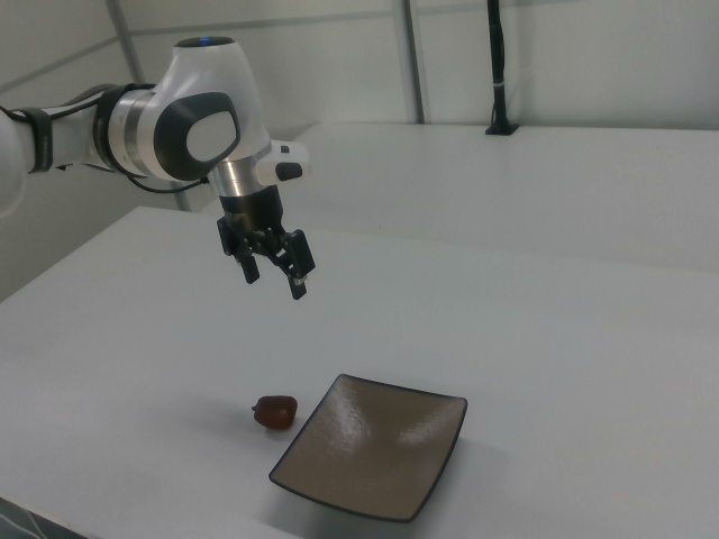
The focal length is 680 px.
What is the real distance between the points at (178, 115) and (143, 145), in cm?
4.9
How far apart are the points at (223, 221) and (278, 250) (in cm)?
9.3
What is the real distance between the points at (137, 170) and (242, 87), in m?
0.150
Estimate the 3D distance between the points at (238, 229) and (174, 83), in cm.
20.9
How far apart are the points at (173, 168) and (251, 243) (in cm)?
21.3
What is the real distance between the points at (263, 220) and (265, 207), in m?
0.018
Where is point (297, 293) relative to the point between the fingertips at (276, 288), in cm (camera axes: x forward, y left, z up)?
-3.8, -3.2, -0.7
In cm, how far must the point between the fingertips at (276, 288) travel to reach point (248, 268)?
5.0
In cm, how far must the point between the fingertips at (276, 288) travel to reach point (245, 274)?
5.1
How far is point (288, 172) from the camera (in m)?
0.835
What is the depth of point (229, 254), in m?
0.964
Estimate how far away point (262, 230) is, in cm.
88.5
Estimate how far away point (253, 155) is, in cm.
81.2
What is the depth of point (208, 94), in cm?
73.9
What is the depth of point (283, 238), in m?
0.877
